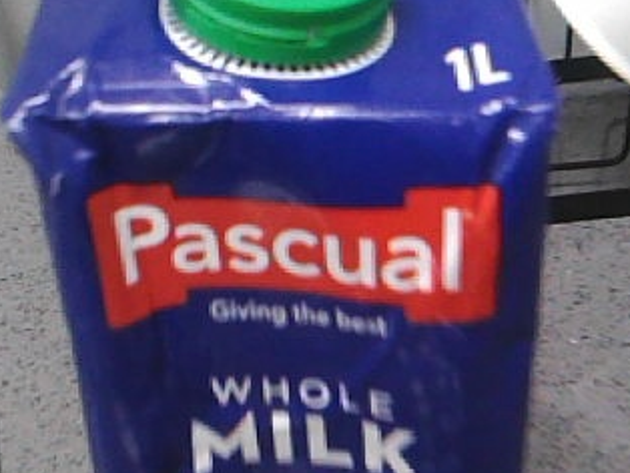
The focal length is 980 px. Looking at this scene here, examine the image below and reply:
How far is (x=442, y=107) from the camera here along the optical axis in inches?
4.76

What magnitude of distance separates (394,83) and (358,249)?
2.2cm

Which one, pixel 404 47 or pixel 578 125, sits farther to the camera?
pixel 578 125

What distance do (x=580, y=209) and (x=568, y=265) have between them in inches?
1.39

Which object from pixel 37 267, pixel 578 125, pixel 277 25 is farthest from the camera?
pixel 578 125

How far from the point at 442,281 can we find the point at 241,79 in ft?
0.123

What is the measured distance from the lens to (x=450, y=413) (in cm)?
14.3

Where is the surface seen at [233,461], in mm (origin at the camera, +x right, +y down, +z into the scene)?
(-13, 35, 153)

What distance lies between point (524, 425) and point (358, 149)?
0.055 m

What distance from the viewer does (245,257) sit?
13.2 cm

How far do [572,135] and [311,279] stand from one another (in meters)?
0.363

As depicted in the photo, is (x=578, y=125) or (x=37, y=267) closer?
(x=37, y=267)

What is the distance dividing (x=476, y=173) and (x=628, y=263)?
298 millimetres

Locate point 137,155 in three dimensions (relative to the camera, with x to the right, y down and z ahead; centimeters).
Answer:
(-2.2, -1.0, 12.3)

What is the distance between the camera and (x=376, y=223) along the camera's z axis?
0.127 metres

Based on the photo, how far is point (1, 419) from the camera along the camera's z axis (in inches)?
13.82

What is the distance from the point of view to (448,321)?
134mm

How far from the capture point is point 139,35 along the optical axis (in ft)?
0.423

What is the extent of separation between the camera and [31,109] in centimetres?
12.2

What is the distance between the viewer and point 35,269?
425 mm

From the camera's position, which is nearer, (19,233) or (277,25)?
(277,25)

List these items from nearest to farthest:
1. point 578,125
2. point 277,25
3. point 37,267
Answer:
point 277,25
point 37,267
point 578,125

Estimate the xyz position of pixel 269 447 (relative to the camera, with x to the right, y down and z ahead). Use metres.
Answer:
(-0.007, 0.032, 0.151)
